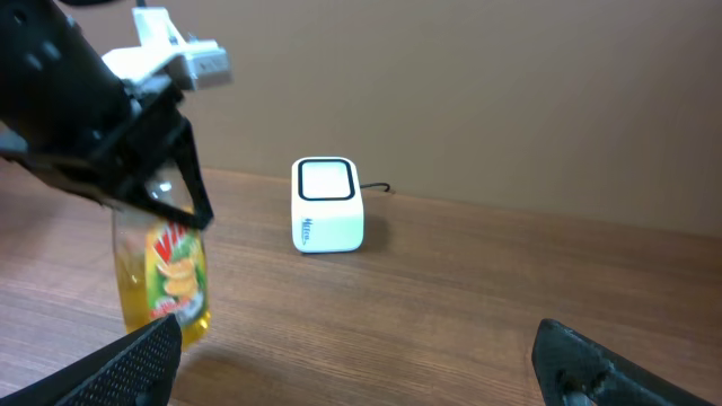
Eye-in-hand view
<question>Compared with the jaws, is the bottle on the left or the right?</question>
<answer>left</answer>
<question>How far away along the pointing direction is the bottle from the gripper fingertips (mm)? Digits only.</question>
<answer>129</answer>
